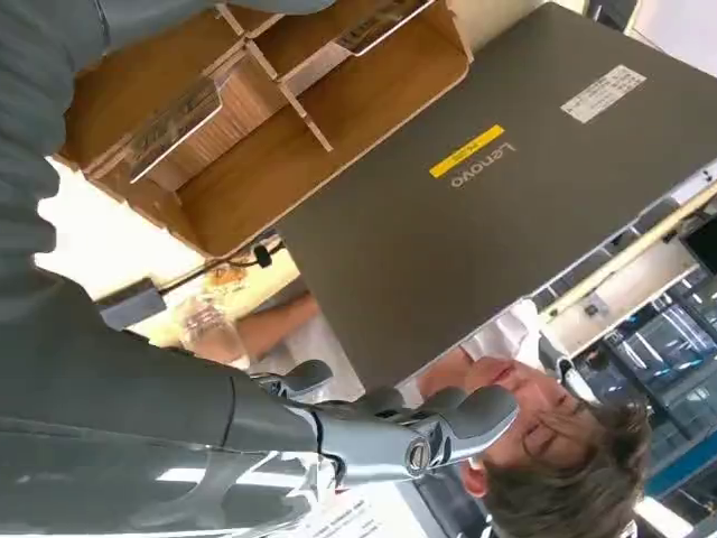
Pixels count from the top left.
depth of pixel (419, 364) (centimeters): 34
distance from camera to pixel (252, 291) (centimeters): 64
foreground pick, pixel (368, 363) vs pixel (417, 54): pixel (417, 54)
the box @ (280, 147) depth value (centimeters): 31
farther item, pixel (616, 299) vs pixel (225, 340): pixel (616, 299)
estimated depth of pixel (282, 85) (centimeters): 26
